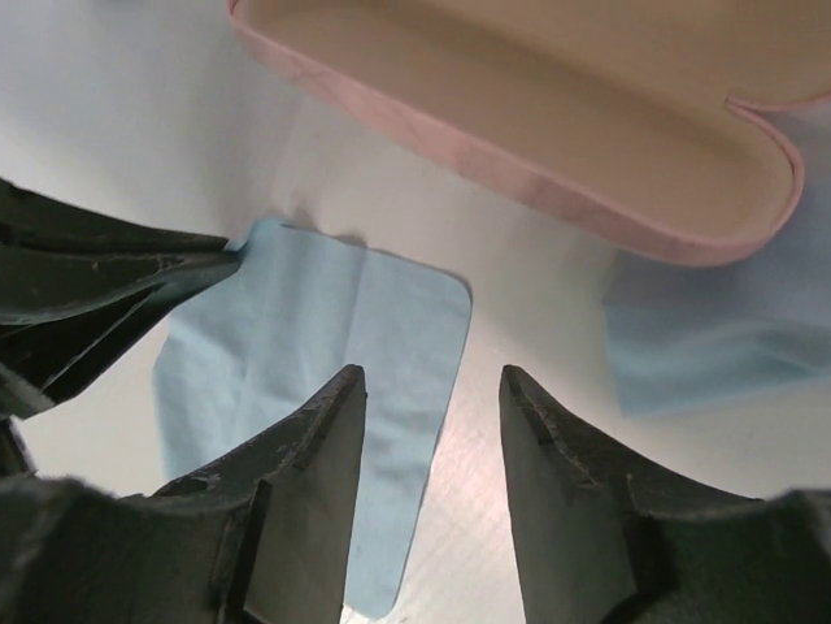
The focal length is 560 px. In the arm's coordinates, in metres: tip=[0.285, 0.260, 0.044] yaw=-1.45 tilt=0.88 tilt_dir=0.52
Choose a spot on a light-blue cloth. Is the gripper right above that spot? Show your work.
Light-blue cloth: pixel (325, 304)
Spot straight below the gripper: (481, 353)
Error right in the picture ≈ -0.061 m
Error up in the picture ≈ 0.013 m
Picture right, in the arm's axes = (cos(yaw), sin(yaw)) = (cos(-1.45), sin(-1.45)) = (0.121, -0.993)
Picture up, in the arm's axes = (-sin(yaw), cos(yaw)) = (0.993, 0.121)
Move = error right × picture right + error up × picture up = -0.061 × (0.121, -0.993) + 0.013 × (0.993, 0.121) = (0.006, 0.062) m
New position = tip + move = (0.285, 0.260) + (0.006, 0.062) = (0.291, 0.322) m
Length of the move = √(0.006² + 0.062²) = 0.062 m
Lined up (within 0.02 m)? 0.062 ≥ 0.02, so no
